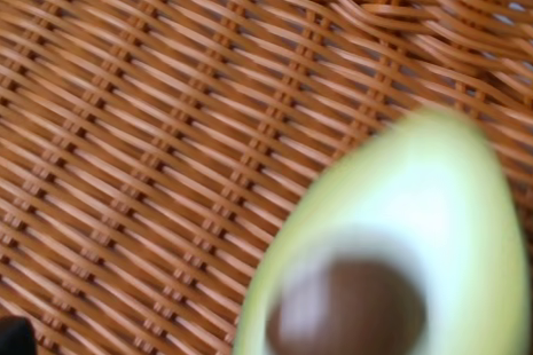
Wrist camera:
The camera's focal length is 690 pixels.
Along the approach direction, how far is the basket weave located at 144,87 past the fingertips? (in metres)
0.093 m
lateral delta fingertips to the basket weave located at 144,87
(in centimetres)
4.3 cm left
